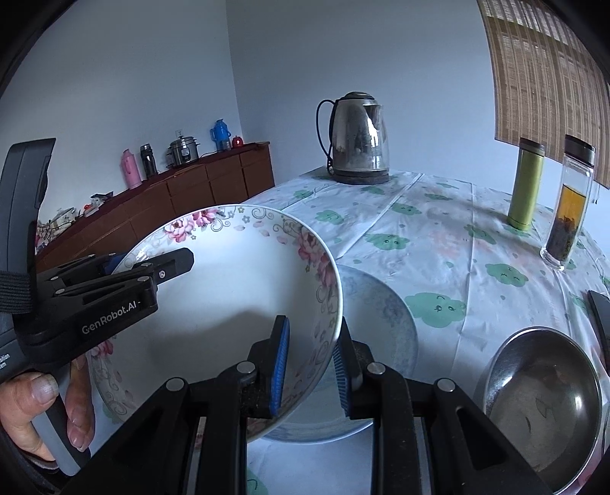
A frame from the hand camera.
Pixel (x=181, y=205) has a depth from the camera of 172.0 centimeters.
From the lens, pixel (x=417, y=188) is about 51.7 centimeters away.
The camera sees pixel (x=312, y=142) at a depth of 197.9 centimeters.
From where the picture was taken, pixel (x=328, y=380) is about 16.4 centimeters away.
